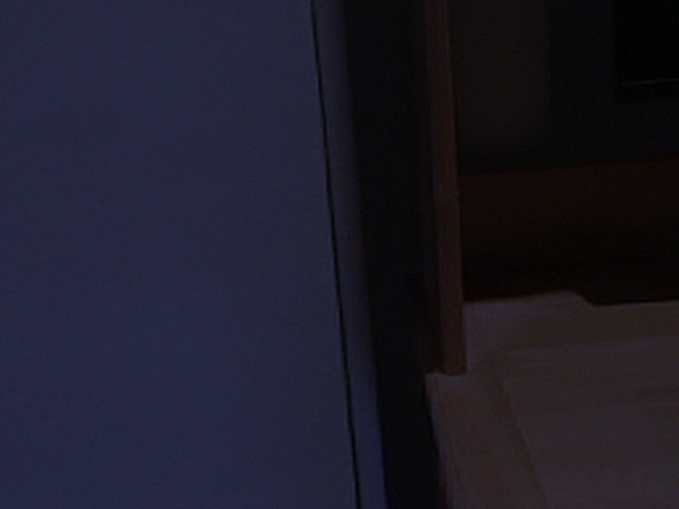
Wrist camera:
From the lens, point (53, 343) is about 810 millimeters away.
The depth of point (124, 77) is 762 millimeters.
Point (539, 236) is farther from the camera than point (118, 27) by 271 millimeters.
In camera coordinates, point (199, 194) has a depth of 782 millimeters.
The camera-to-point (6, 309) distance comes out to 804 millimeters.
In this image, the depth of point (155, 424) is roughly 825 millimeters.
